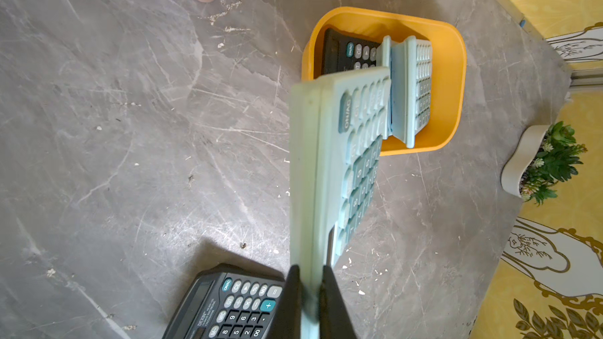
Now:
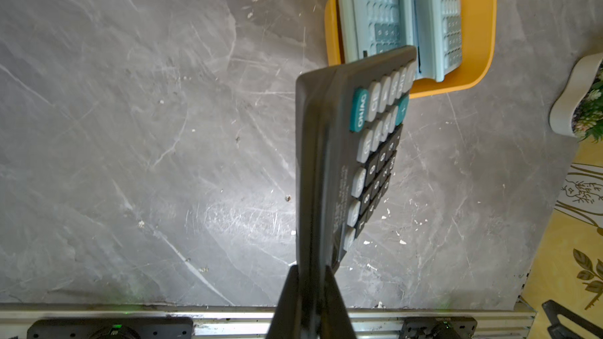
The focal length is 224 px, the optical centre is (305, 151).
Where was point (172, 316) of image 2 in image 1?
out of view
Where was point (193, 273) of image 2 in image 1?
[116, 332]
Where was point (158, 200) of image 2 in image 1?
[79, 244]
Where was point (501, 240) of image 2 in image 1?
[453, 290]
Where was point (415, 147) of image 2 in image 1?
[381, 197]
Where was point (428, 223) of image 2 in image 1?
[388, 273]
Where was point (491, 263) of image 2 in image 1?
[443, 312]
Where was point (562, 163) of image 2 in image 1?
[508, 219]
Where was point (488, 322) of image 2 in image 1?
out of view
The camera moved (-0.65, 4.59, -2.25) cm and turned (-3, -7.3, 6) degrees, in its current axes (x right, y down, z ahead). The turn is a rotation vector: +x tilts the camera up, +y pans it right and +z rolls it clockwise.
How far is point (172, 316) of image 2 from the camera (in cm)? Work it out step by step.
In image 1: out of view, so can't triangulate
Depth by eye ≈ 34.7 cm
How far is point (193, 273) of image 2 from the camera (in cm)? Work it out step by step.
In image 1: (116, 332)
Lens distortion: small, but non-square pixels can throw off triangulation
Depth by eye ≈ 34.7 cm
